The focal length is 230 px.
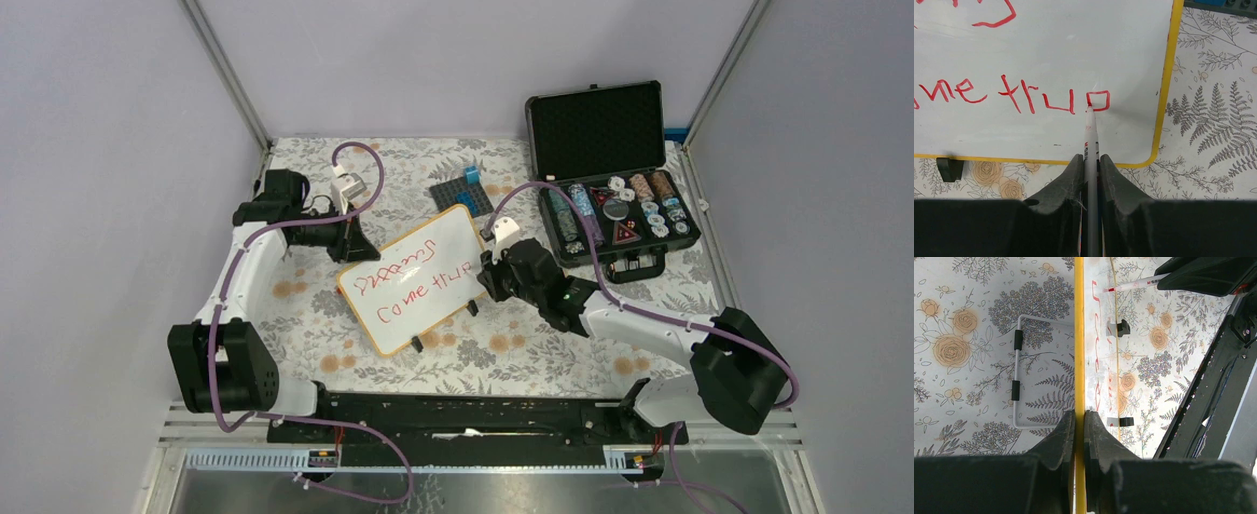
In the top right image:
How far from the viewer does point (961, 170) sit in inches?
10.94

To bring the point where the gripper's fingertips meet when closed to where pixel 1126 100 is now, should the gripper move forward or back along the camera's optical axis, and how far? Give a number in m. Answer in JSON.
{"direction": "forward", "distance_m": 0.028}

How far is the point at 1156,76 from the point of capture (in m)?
0.16

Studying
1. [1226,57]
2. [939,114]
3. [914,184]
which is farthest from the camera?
[914,184]

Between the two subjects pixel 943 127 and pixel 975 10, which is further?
pixel 943 127

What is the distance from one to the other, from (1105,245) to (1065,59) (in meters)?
0.12

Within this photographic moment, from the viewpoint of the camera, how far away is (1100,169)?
4.79 inches

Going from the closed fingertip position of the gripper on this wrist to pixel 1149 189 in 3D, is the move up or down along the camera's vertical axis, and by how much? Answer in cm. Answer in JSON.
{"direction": "down", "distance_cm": 4.6}

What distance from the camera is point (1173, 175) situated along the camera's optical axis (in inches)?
9.66

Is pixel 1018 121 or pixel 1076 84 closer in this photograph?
pixel 1076 84

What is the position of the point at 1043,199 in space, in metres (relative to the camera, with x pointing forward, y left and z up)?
(0.078, 0.014, -0.024)

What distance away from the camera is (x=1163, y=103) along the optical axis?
0.17 metres

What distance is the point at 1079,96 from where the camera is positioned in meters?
0.18

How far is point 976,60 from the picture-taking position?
0.18 meters

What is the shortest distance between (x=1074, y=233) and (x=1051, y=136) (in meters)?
0.14

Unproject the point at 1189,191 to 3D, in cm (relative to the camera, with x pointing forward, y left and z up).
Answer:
(24.0, -11.0, -6.7)

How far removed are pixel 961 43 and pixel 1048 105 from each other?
7.6 centimetres

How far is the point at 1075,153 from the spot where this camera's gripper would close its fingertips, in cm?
7.8

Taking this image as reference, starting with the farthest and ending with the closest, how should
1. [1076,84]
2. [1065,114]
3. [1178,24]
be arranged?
[1065,114], [1076,84], [1178,24]

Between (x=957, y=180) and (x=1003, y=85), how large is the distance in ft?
0.54

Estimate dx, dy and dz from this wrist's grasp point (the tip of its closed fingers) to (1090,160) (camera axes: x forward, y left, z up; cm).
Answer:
(-1.2, 0.1, 0.1)

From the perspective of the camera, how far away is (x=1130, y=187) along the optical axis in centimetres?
9.1

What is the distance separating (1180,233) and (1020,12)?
0.515 feet

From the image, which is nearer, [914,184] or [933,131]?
[933,131]

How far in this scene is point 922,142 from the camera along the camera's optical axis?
0.821 ft

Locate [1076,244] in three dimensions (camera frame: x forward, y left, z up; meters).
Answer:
(0.092, 0.004, -0.047)
